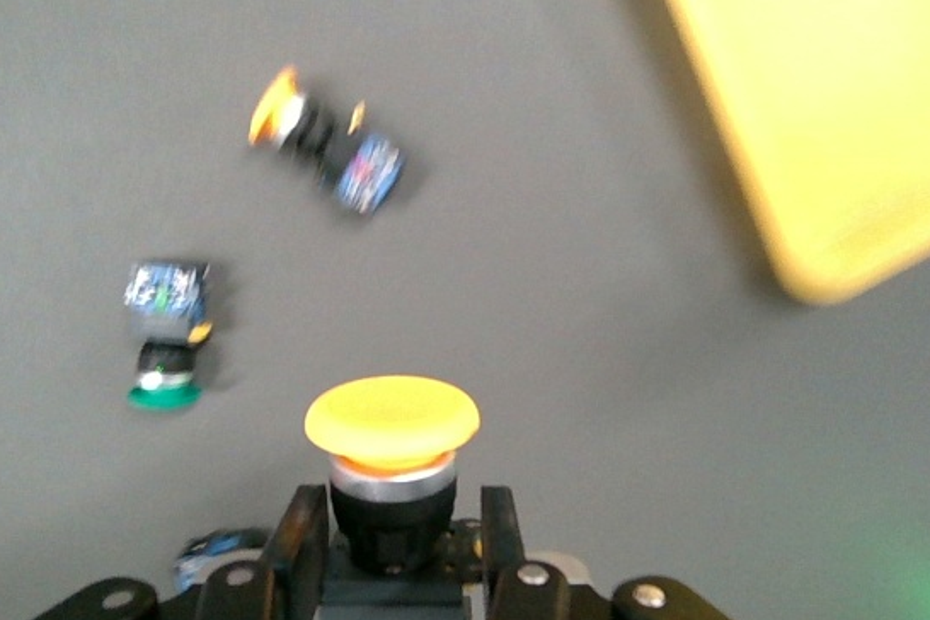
Judging by the photo, is the yellow-capped button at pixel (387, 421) more to the left or more to the right than the yellow tray at pixel (820, 0)? -> left
is the yellow-capped button narrow enough for a gripper opening of 3.2in? Answer yes or no. -> yes
The yellow-capped button is where the yellow tray at pixel (820, 0) needs to go. Does it have to move closer to the camera or farther from the camera? -> closer
To head to the yellow-capped button, should the yellow tray at pixel (820, 0) move down or up in the image? -> down
